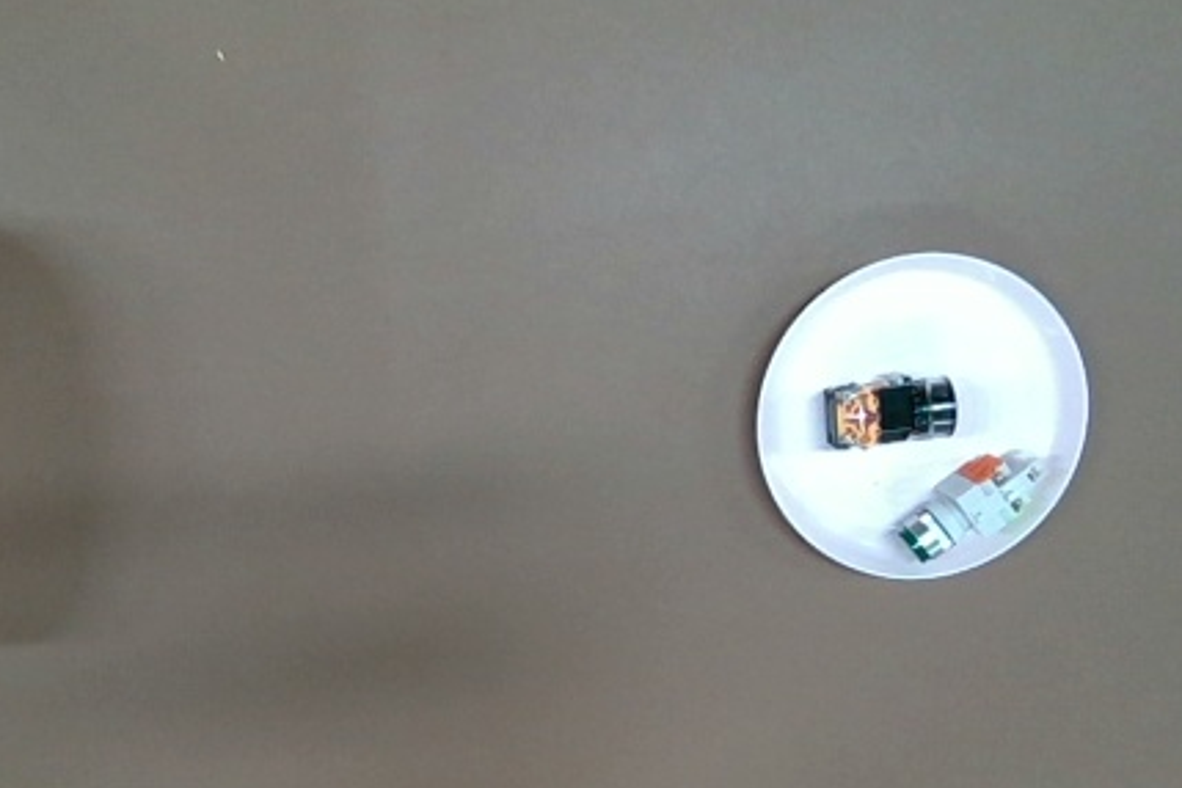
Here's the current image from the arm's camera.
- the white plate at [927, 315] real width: 18.4cm
